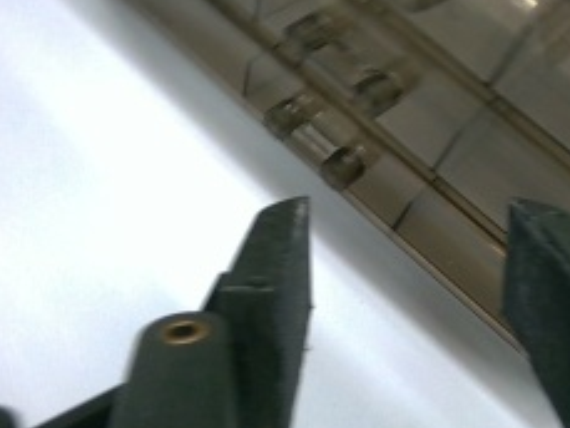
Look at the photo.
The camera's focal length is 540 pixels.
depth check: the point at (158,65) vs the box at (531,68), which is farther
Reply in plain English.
Of the point at (158,65) and the box at (531,68), the more remote from the camera is the point at (158,65).
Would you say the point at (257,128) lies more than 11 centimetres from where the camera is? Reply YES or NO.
YES
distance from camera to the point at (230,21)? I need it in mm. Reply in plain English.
Along the camera's viewing axis, the point at (230,21) is 174 millimetres out.
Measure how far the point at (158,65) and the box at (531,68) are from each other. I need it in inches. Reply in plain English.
Straight-line distance, the point at (158,65) to the box at (531,68): 5.3 inches.
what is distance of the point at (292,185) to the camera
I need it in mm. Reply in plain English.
Measured from the camera, the point at (292,185) is 185 millimetres away.
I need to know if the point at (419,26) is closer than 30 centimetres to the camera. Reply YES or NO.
YES
